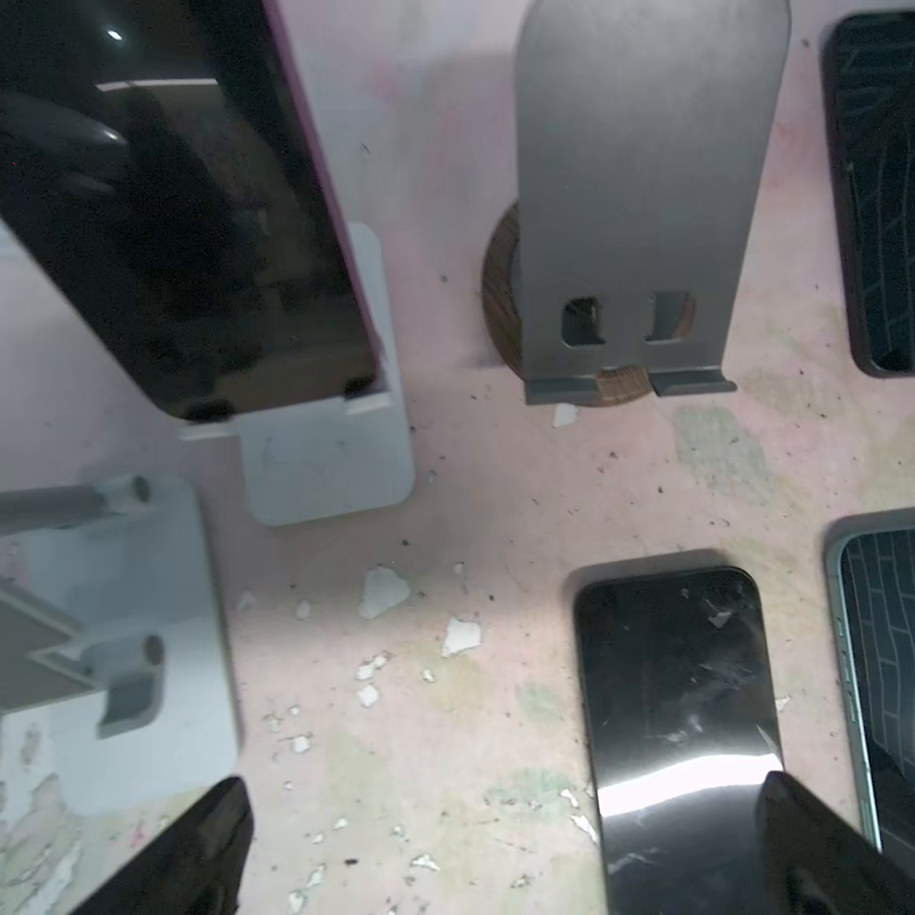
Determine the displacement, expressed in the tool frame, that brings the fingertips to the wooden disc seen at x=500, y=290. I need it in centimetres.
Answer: 0.1 cm to the left, then 6.2 cm up, then 15.3 cm forward
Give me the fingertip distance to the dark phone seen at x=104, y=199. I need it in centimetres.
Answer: approx. 13.8 cm
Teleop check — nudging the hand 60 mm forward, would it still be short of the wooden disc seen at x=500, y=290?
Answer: yes
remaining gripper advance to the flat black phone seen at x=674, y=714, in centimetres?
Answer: approx. 7.5 cm
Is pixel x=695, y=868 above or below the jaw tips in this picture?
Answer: below
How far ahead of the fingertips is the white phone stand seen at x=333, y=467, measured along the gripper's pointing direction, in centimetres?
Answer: approx. 11.9 cm
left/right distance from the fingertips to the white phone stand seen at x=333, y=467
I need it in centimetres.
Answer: 6.6 cm to the left
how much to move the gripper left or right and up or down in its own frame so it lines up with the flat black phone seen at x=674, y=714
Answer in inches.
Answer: 2.5 in to the right, then 2.8 in down
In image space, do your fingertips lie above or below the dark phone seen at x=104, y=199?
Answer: below
